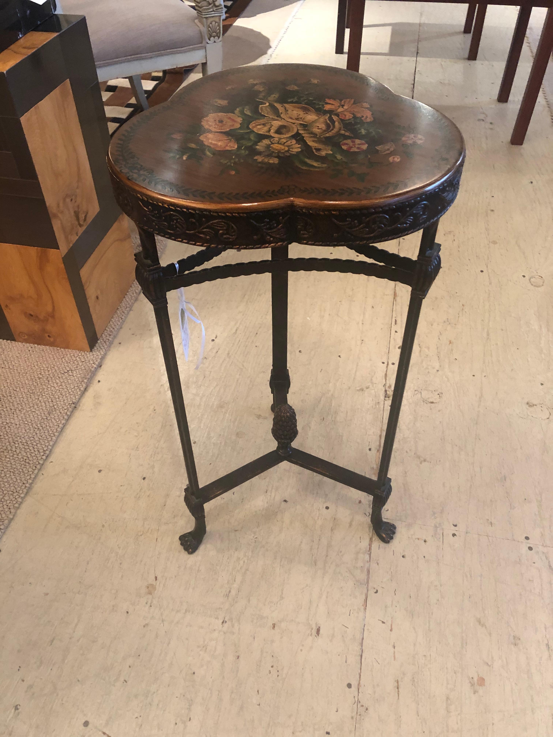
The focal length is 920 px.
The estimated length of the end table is 0.7 metres.
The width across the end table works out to 0.4 metres.
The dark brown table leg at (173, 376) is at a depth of 1.4 metres.
